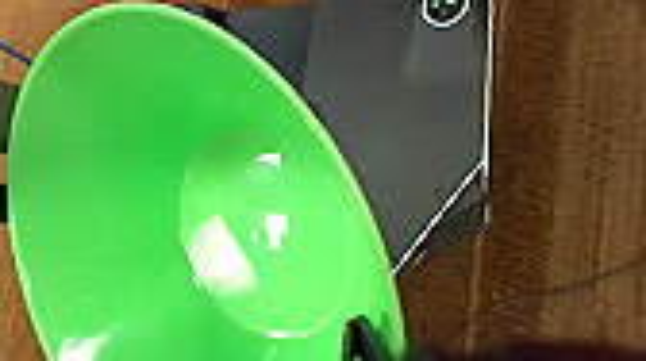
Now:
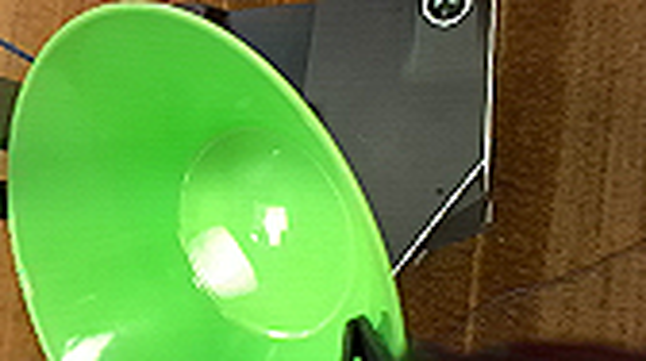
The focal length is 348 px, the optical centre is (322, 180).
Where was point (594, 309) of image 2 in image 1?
[592, 317]
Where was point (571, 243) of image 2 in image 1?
[571, 255]
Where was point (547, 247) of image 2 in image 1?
[548, 259]
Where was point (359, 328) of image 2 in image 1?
on the gripper
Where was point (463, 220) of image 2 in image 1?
on the gripper
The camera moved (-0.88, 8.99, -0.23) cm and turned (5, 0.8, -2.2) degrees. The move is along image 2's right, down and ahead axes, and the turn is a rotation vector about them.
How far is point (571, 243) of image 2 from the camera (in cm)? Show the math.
Match in image 1: (571, 255)
Lens distortion: small
Corrected for the turn = (571, 255) rotated by (-5, -0.8, 2.2) degrees = (566, 296)
Shift in y = 296 - 243 = 53 px
Pixels from centre = 296 - 180 = 116 px
Depth = (focal length * move down - pixels from centre * move ahead) / shift = (348 * 8.99 - 116 * (-0.23)) / 53 = (3128.52 - (-26.68)) / 53 = 3155.2 / 53 = 59.5 cm
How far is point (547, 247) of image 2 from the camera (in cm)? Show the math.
Match in image 1: (548, 259)
Lens distortion: small
Corrected for the turn = (548, 259) rotated by (-5, -0.8, 2.2) degrees = (543, 300)
Shift in y = 300 - 247 = 53 px
Pixels from centre = 300 - 180 = 120 px
Depth = (focal length * move down - pixels from centre * move ahead) / shift = (348 * 8.99 - 120 * (-0.23)) / 53 = (3128.52 - (-27.6)) / 53 = 3156.12 / 53 = 59.5 cm
